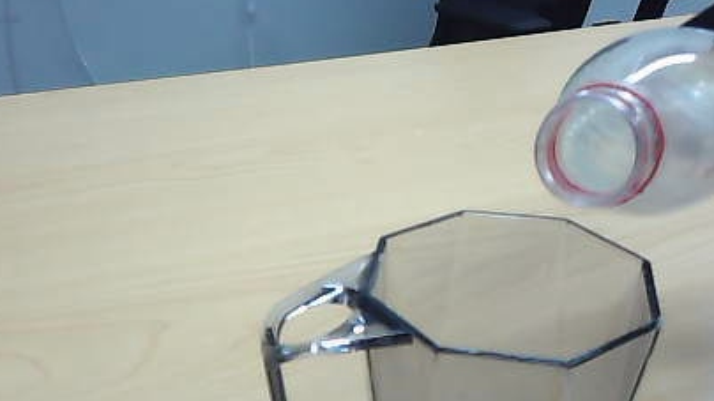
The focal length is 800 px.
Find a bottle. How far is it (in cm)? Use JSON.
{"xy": [644, 135], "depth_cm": 21.6}
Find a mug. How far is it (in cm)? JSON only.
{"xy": [502, 329], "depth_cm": 25.6}
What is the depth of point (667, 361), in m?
0.36
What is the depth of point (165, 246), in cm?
44.7
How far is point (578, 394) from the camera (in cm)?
19.5
